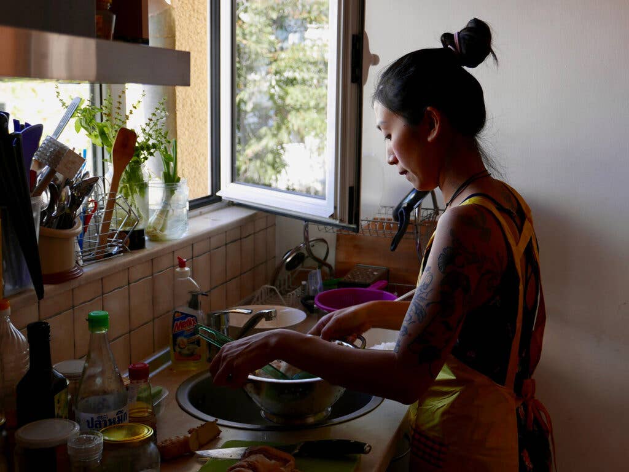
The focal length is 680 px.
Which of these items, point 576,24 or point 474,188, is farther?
point 576,24

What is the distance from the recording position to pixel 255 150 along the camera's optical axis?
2.18 metres

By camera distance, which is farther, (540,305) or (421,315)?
(540,305)

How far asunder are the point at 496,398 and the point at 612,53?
1306 mm

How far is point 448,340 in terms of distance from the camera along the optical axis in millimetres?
1077

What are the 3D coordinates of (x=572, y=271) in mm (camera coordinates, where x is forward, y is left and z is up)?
(2195, -834, -114)

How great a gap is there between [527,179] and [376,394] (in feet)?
4.32

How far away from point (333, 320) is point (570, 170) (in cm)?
108

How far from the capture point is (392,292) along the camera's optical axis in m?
2.30

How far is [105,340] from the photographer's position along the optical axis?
3.62 feet

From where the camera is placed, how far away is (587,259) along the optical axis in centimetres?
218

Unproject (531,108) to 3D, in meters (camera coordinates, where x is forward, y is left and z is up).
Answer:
(2.16, -0.69, 0.41)

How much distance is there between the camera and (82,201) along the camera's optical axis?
1.37m

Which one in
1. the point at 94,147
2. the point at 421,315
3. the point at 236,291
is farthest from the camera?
the point at 236,291

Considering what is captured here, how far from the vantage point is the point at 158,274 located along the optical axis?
1674 mm

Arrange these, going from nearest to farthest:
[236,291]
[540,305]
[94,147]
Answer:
[540,305], [94,147], [236,291]

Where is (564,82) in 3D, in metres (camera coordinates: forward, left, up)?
(2.11, -0.78, 0.48)

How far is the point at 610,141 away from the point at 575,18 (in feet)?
1.28

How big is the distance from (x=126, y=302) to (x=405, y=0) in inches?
53.7

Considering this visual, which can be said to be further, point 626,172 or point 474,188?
point 626,172

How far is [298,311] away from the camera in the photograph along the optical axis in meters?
1.82

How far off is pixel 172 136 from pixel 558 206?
1.24 meters

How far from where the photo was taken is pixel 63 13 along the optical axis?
0.71 m
